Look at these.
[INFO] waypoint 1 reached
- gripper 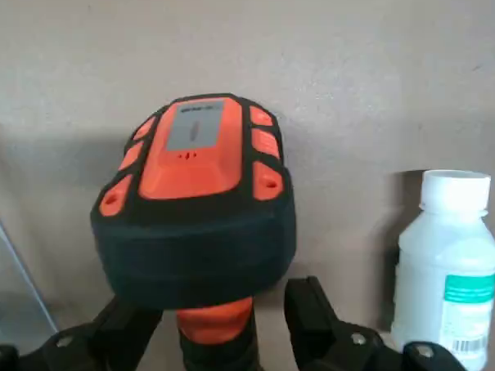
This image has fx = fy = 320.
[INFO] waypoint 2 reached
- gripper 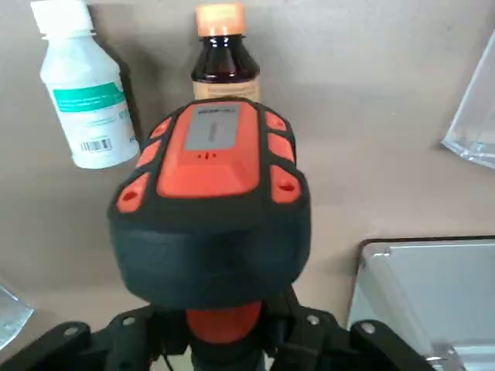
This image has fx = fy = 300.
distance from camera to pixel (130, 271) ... 7.7cm
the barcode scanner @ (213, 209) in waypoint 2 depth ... 7.7cm
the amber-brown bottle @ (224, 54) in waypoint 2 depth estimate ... 17.6cm
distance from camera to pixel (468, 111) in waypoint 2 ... 22.7cm
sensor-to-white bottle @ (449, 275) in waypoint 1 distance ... 15.0cm
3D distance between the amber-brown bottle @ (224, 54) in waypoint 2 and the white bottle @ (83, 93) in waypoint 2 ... 8.7cm
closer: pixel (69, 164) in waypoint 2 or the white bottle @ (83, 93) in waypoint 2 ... the white bottle @ (83, 93) in waypoint 2
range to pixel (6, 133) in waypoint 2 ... 23.4cm
